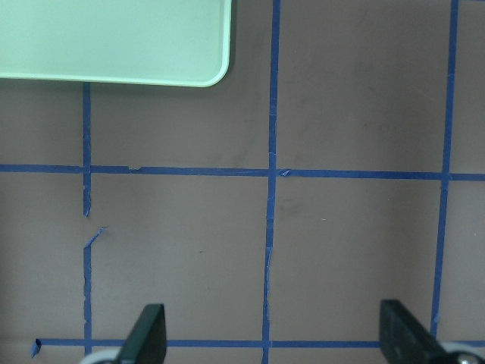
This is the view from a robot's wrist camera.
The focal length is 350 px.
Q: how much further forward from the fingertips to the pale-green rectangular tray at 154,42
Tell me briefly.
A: Around 307 mm forward.
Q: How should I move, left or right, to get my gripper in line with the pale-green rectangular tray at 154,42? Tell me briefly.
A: Left, I think.
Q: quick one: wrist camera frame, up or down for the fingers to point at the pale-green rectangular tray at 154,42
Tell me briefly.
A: Shift up.
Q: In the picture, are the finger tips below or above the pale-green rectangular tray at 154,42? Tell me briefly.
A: In the picture, the finger tips are below the pale-green rectangular tray at 154,42.
